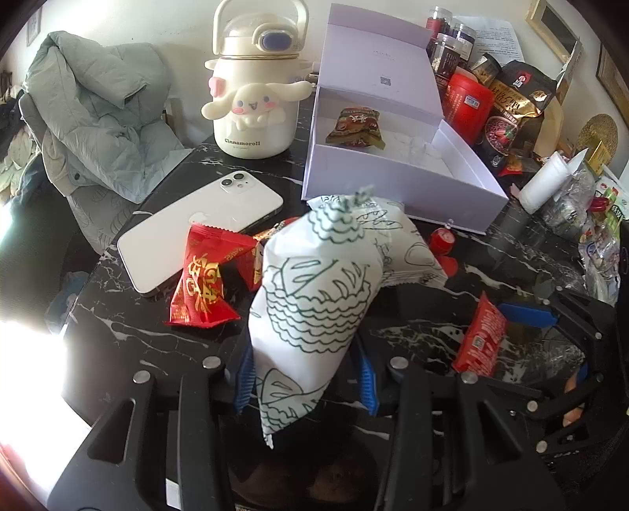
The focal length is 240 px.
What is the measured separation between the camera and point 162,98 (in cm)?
58.4

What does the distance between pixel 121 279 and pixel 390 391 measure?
19.7 centimetres

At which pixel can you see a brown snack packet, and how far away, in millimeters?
(356, 125), 262 millimeters

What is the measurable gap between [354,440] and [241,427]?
0.221 feet

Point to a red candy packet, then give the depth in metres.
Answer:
[204, 283], 0.133 metres

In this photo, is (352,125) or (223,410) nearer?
(223,410)

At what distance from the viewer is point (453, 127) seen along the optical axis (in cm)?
37.4

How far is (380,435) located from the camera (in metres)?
0.113

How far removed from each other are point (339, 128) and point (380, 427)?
0.299 m

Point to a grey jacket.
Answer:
(97,109)

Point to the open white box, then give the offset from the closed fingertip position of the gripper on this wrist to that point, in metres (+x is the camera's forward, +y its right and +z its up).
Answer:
(393, 185), offset (0.074, 0.078, 0.095)

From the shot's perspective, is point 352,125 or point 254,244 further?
point 352,125

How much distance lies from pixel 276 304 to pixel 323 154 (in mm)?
147

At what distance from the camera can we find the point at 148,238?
168mm

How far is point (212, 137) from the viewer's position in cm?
28.9

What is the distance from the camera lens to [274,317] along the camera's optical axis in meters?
0.079

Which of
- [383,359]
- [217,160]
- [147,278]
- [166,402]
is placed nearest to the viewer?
[166,402]

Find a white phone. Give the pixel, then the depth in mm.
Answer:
(166, 238), 171 mm

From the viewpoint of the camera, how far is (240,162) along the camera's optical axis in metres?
0.255

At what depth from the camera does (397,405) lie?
65 millimetres

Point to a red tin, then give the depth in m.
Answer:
(469,104), 0.320 m

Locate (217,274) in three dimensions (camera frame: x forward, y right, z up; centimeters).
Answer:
(13.7, -5.3, -1.3)

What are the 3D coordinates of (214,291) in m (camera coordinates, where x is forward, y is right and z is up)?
(0.135, -0.055, -0.023)
